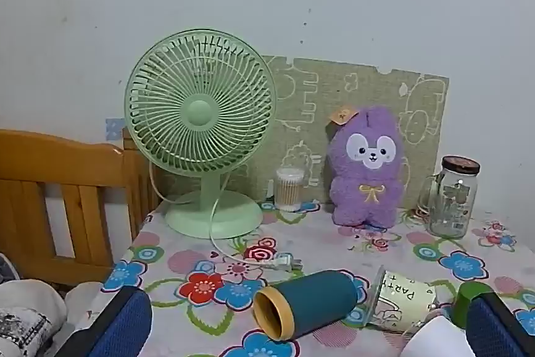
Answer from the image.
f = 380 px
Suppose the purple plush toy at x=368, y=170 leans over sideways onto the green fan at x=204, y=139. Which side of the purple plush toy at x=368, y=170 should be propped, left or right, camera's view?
left
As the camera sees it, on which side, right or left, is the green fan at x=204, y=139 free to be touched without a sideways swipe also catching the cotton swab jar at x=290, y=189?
left
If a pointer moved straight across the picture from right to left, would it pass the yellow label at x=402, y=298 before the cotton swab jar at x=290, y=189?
yes
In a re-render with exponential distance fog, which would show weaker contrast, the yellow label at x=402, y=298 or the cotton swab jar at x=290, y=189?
the cotton swab jar
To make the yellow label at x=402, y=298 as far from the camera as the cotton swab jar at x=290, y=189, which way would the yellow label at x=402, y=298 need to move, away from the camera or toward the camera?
away from the camera
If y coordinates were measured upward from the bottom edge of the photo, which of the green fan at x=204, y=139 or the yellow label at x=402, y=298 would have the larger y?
the green fan
